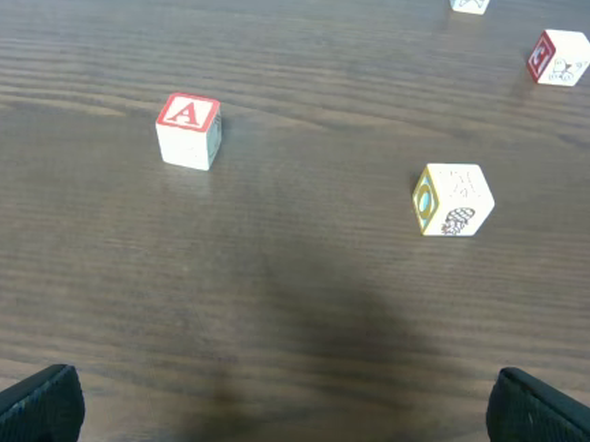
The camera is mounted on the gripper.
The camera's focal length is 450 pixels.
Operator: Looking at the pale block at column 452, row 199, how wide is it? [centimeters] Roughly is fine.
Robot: 4 cm
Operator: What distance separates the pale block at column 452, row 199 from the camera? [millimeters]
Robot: 230 mm
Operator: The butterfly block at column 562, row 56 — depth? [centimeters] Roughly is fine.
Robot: 33 cm
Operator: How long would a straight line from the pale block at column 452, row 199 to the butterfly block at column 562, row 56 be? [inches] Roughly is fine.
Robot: 8 in
